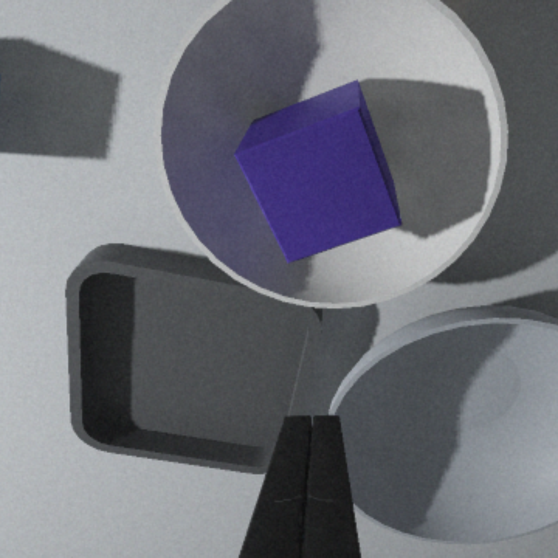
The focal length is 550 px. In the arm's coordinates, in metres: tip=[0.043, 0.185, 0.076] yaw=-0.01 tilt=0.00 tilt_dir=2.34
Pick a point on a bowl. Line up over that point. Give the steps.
Bowl: pixel (409, 109)
Spot straight below the gripper: (328, 223)
Gap right in the image ≈ 0.039 m
Gap up in the image ≈ 0.033 m
Image right, in the arm's axes = (cos(yaw), sin(yaw)) = (cos(-0.01), sin(-0.01)) = (1.000, -0.010)
Image up, in the arm's axes = (-sin(yaw), cos(yaw)) = (0.010, 1.000)
Move = gap right · image right + gap up · image up = 0.039 · (1.000, -0.010) + 0.033 · (0.010, 1.000) = (0.039, 0.033) m
Goal = tip + move = (0.043, 0.185) + (0.039, 0.033) = (0.082, 0.218) m
Distance to move = √(0.039² + 0.033²) = 0.051 m
Lined up to begin with (within 0.02 m)? 0.051 ≥ 0.02, so no
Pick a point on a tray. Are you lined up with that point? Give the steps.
Tray: pixel (183, 360)
Spot straight below the gripper: (328, 223)
Gap right in the image ≈ -0.097 m
Gap up in the image ≈ -0.118 m
Image right, in the arm's axes = (cos(yaw), sin(yaw)) = (cos(-0.01), sin(-0.01)) = (1.000, -0.010)
Image up, in the arm's axes = (-sin(yaw), cos(yaw)) = (0.010, 1.000)
Move = gap right · image right + gap up · image up = -0.097 · (1.000, -0.010) + (-0.118) · (0.010, 1.000) = (-0.098, -0.117) m
Goal = tip + move = (0.043, 0.185) + (-0.098, -0.117) = (-0.055, 0.068) m
Distance to move = √((-0.098)² + (-0.117)²) = 0.153 m
Lined up (within 0.02 m)? 0.153 ≥ 0.02, so no
